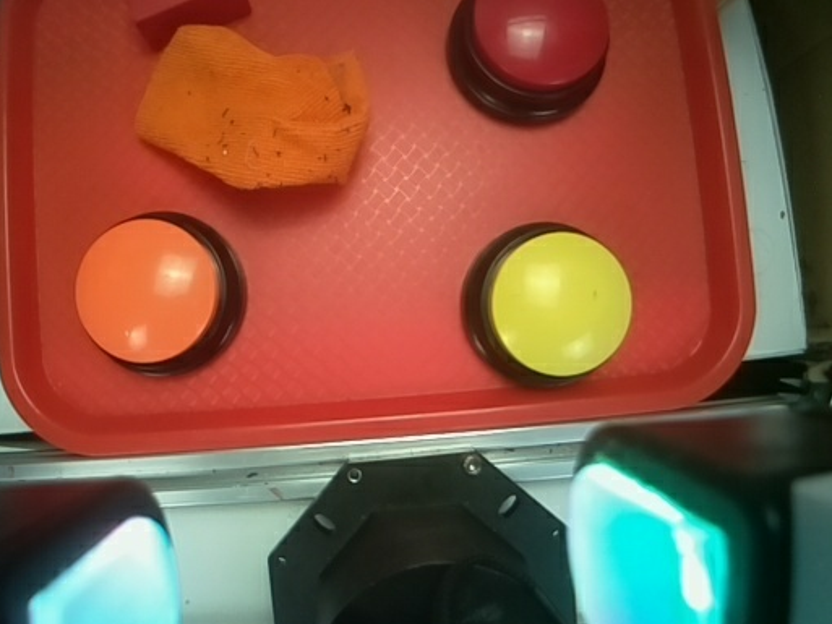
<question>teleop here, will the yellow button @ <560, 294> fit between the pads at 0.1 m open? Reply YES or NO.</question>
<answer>YES</answer>
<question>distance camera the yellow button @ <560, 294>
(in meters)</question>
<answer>0.262</answer>
